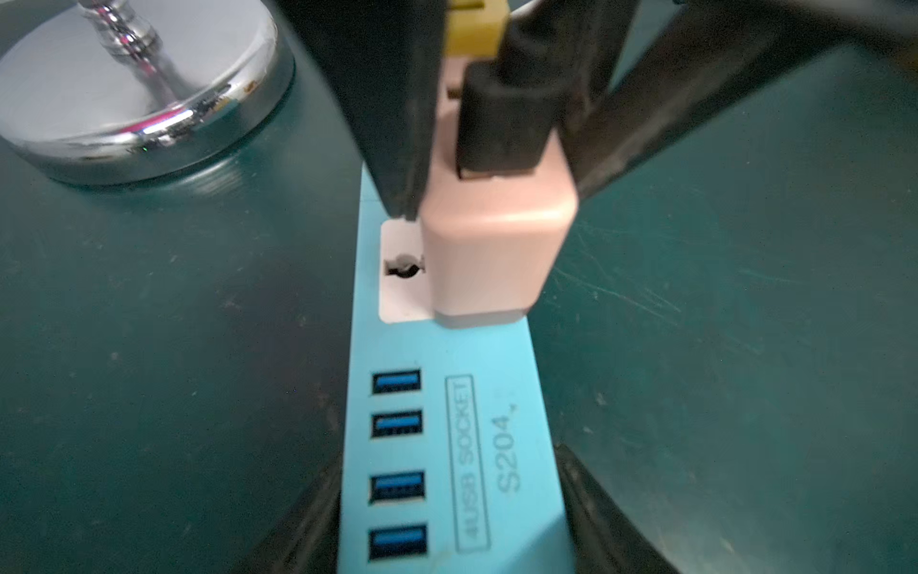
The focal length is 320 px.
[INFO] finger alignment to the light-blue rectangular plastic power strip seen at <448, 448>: left: 0.2 cm / up: 2.1 cm
